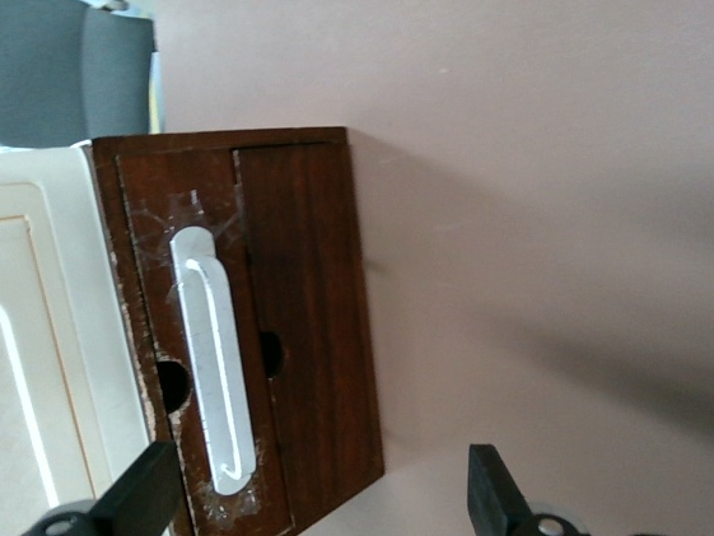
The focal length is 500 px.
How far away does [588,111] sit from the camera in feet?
0.899

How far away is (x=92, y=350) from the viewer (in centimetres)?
32.2

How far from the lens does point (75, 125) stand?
4.959 ft

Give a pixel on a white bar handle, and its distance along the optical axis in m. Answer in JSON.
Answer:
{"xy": [213, 363], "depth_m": 0.354}

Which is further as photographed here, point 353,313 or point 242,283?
point 353,313

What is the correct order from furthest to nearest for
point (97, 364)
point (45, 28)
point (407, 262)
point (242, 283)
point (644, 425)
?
point (45, 28) > point (407, 262) > point (242, 283) > point (97, 364) > point (644, 425)

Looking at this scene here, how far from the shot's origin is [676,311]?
0.265 metres

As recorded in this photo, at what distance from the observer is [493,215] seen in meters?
0.339

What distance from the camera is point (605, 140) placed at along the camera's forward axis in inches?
10.69

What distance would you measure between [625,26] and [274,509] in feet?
1.399

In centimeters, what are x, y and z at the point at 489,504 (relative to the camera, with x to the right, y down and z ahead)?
(3.3, 5.9, 12.3)

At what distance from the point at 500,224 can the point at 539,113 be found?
0.247ft

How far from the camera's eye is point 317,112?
17.88 inches

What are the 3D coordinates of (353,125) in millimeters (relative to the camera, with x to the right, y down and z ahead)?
(-3, -122, 422)

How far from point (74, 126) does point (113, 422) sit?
1.474 metres

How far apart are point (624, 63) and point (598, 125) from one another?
33mm

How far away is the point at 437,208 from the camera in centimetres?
37.5

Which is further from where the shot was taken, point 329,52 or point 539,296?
point 329,52
